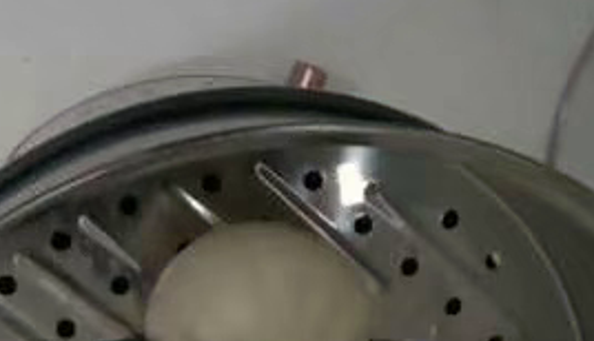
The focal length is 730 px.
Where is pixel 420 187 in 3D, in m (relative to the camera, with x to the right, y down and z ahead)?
(0.041, 0.006, 0.255)

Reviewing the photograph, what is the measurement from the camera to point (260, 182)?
0.249 metres

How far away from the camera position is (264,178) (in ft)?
0.815

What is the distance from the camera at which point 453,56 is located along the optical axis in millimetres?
411

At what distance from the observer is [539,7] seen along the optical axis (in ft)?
1.382

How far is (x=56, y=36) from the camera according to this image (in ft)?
1.142

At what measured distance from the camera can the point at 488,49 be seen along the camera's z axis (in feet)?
1.369

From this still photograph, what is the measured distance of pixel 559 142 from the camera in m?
0.440

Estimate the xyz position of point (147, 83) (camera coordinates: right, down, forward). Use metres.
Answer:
(-0.077, -0.044, 0.364)

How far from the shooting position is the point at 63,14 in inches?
13.65

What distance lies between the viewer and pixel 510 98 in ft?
1.400
